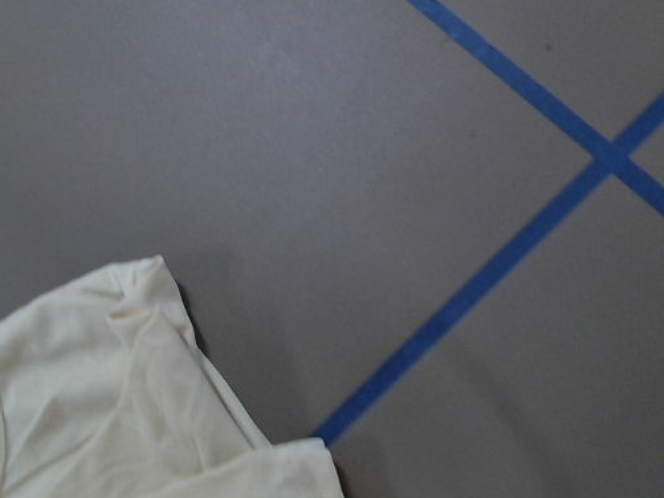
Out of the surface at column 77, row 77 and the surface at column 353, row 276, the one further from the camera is the surface at column 77, row 77.
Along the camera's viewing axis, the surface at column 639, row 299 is 28 cm out.
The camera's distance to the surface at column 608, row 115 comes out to 29 cm.
